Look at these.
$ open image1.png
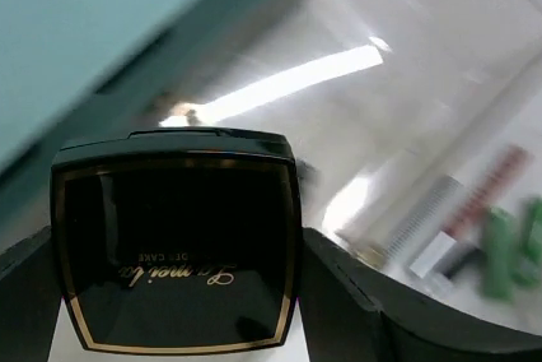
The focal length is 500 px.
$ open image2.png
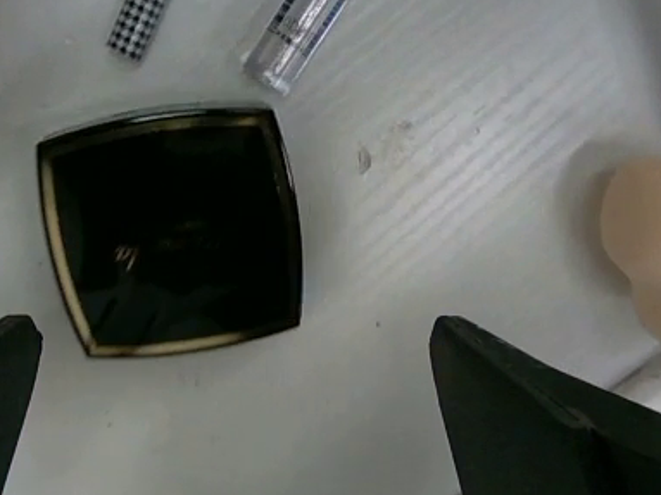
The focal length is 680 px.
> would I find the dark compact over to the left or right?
left
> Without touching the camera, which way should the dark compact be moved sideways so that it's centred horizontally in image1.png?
right
